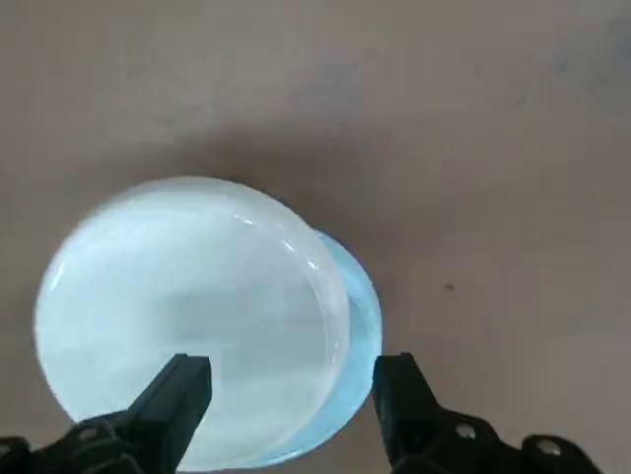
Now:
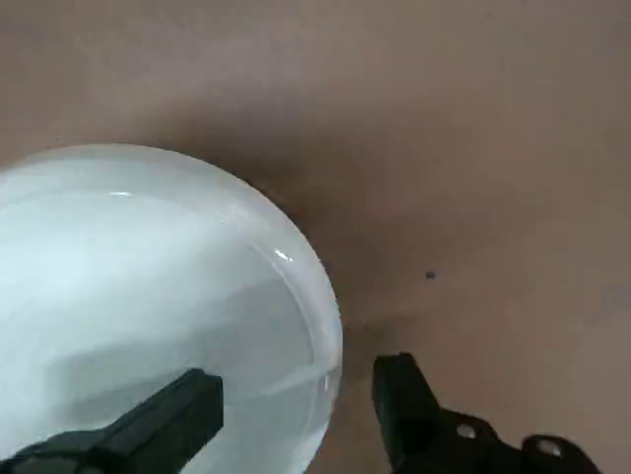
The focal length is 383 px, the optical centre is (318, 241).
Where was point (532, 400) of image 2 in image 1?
[515, 385]
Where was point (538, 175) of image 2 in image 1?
[527, 222]
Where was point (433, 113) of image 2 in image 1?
[460, 178]
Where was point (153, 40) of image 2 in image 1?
[290, 125]
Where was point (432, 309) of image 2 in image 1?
[448, 311]
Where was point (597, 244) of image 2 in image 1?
[567, 273]
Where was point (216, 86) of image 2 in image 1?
[324, 154]
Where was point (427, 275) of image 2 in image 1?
[445, 285]
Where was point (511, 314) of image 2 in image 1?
[503, 319]
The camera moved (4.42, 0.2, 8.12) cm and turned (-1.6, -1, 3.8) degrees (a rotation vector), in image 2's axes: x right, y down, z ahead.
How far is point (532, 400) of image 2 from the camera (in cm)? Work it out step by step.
In image 1: (515, 385)
Lens distortion: small
Corrected for the turn = (515, 385) rotated by (1.6, 1, -3.8) degrees = (530, 361)
Parallax in y = 361 - 400 = -39 px
Pixels from centre = 361 - 241 = 120 px
Depth = (focal length · move down - pixels from centre · move ahead) / parallax = (383 · 0.2 - 120 · 8.12) / (-39) = (76.6 - 974.4) / (-39) = -897.8 / (-39) = 23.0 cm
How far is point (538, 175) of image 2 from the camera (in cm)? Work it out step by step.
In image 1: (527, 222)
Lens distortion: small
Corrected for the turn = (527, 222) rotated by (1.6, 1, -3.8) degrees = (534, 197)
Parallax in y = 197 - 175 = 22 px
Pixels from centre = 197 - 241 = -44 px
Depth = (focal length · move down - pixels from centre · move ahead) / parallax = (383 · 0.2 - (-44) · 8.12) / 22 = (76.6 - (-357.28)) / 22 = 433.88 / 22 = 19.7 cm
